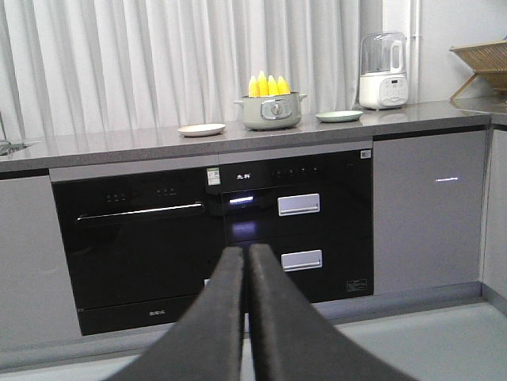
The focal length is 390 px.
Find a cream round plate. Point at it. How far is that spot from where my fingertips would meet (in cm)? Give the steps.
Where the fingertips would meet: at (244, 271), depth ≈ 12.0 cm
Cream round plate: at (198, 130), depth ≈ 150.8 cm
Forward = object depth - fingertip depth = 150.8 - 12.0 = 138.8 cm
Right of the fingertips ≈ -17.5 cm
Down from the fingertips ≈ -19.5 cm
Distance = √(forward² + right² + down²) = √(138.8² + (-17.5)² + (-19.5)²) = 141.3 cm
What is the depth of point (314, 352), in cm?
6.6
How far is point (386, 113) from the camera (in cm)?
175.1
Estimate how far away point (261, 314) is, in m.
0.086
